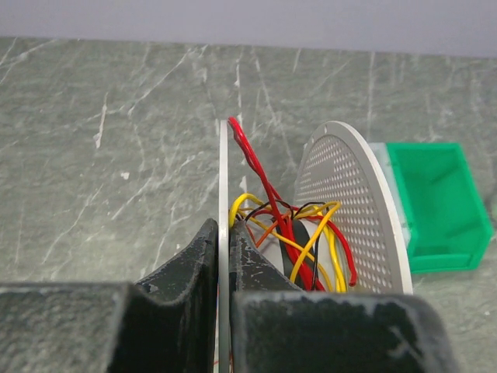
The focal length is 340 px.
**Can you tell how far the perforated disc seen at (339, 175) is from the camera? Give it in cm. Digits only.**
17.4

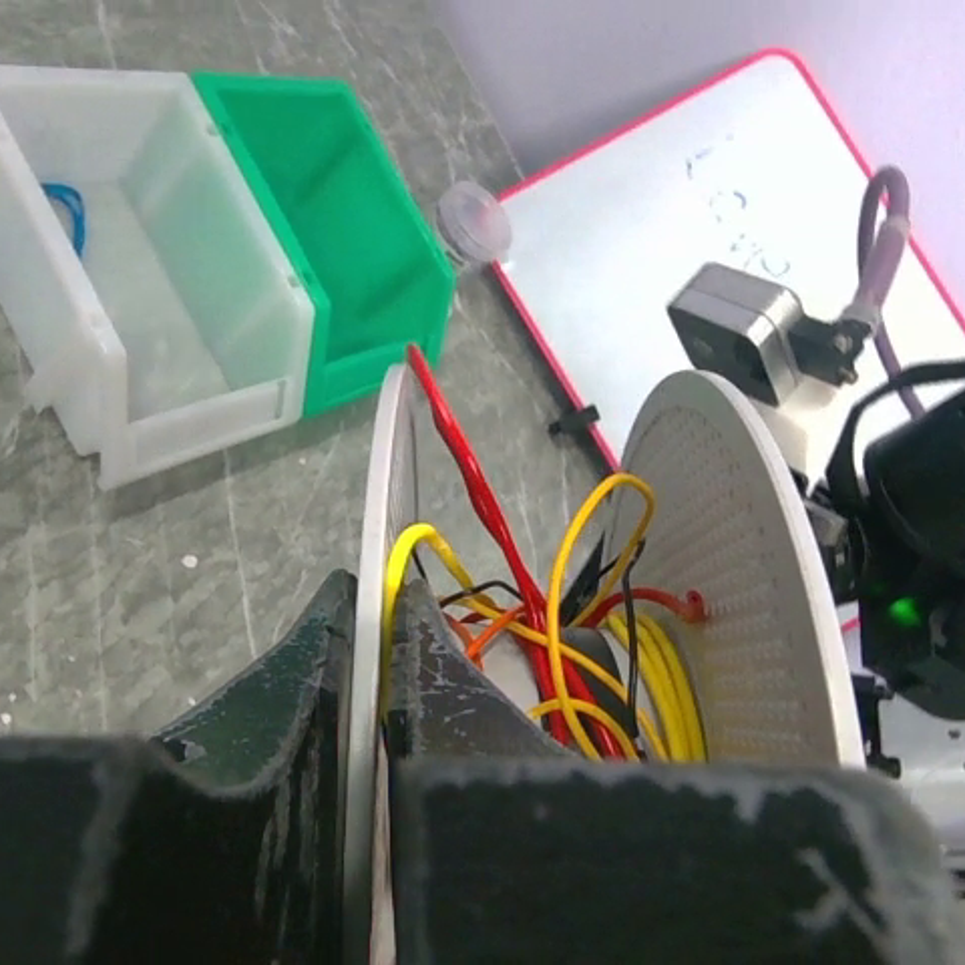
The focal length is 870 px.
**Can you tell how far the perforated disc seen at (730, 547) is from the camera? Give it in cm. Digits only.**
15.0

